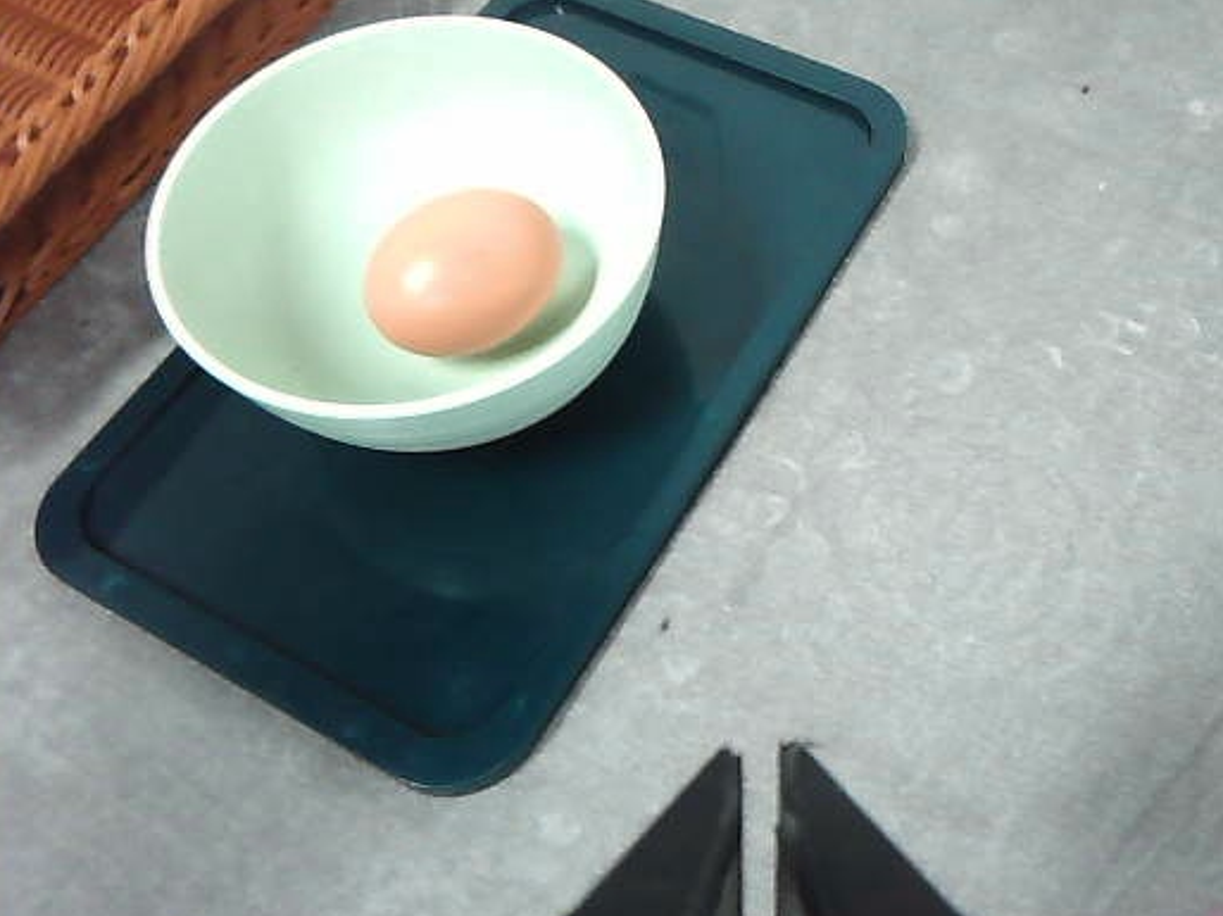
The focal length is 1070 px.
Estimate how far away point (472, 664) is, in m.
0.289
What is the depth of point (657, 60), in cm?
38.0
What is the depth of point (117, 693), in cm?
29.1
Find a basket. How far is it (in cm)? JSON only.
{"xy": [101, 74], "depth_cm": 30.4}
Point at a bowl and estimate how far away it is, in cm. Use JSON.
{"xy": [386, 117], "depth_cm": 31.9}
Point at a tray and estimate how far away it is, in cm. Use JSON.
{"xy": [417, 605], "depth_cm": 29.7}
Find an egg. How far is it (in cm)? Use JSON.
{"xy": [465, 267], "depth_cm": 29.1}
